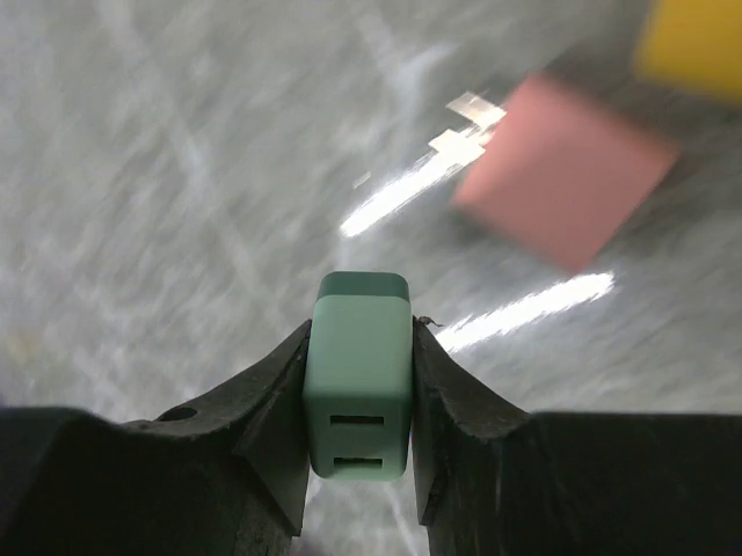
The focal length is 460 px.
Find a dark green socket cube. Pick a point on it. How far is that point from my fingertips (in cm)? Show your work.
Where the fingertips would meet: at (363, 332), depth ≈ 14.9 cm
Dark green socket cube: at (359, 361), depth ≈ 11.4 cm
Forward = object depth − fingertip depth = 11.4 − 14.9 = -3.5 cm
Right of the fingertips ≈ 0.0 cm
Down from the fingertips ≈ 0.3 cm
Total distance = √(forward² + right² + down²) = √((-3.5)² + 0.0² + 0.3²) = 3.5 cm
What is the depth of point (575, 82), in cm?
13.1
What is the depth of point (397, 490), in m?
0.259
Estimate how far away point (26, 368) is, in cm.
47.3
